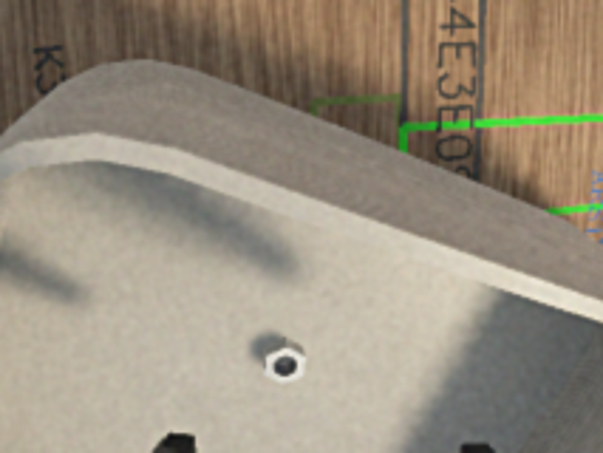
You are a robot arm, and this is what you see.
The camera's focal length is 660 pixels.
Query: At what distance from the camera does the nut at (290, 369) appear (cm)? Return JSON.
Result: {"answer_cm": 21.8}
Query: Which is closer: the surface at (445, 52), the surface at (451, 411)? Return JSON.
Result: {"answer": "surface at (445, 52)"}
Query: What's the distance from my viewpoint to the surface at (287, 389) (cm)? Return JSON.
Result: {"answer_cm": 22.5}
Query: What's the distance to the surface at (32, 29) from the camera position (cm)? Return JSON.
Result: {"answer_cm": 17.2}
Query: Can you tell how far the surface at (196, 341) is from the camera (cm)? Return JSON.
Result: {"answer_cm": 21.3}
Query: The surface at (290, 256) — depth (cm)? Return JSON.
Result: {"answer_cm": 20.6}
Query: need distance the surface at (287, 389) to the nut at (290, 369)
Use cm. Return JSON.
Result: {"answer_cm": 1.2}
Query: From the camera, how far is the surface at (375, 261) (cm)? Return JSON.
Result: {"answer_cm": 21.1}
